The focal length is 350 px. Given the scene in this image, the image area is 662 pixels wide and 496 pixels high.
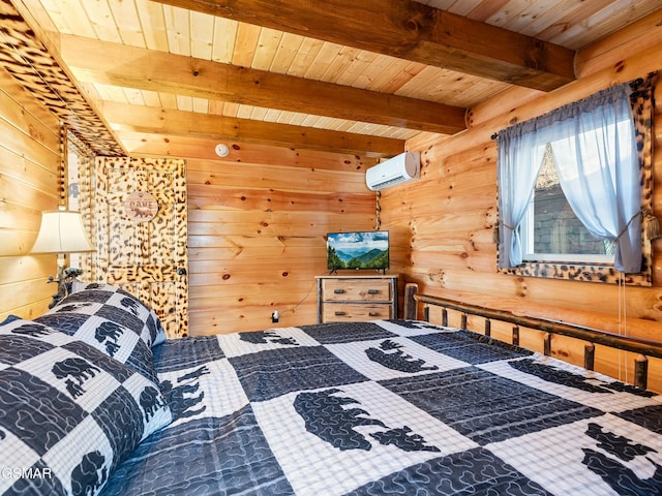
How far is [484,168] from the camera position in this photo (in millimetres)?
2824

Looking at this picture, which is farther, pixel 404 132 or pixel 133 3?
pixel 404 132

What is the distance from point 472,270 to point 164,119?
290 cm

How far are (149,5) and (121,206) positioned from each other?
79.2 inches

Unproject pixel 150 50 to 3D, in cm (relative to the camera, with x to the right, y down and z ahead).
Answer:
(-107, -117, 205)

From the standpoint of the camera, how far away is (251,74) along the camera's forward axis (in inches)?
90.7

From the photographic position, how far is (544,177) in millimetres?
2408

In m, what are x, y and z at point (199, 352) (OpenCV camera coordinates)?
(-0.60, 0.48, 1.57)

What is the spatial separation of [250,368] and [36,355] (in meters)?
0.71

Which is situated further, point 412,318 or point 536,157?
point 412,318

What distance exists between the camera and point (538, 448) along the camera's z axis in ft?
2.70

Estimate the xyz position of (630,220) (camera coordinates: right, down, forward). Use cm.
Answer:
(157, -14, 182)

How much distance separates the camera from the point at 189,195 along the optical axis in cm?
354

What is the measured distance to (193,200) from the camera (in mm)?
3561

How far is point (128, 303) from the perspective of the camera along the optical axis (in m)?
1.55

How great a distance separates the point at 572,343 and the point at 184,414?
2.28m

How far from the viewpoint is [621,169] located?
6.10ft

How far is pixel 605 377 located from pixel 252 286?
3.12m

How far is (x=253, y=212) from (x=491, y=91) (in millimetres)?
2499

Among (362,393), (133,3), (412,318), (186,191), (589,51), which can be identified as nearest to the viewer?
(362,393)

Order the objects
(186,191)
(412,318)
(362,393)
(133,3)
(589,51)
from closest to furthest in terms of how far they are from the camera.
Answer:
1. (362,393)
2. (133,3)
3. (589,51)
4. (412,318)
5. (186,191)

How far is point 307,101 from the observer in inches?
96.7

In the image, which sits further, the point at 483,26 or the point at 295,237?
the point at 295,237
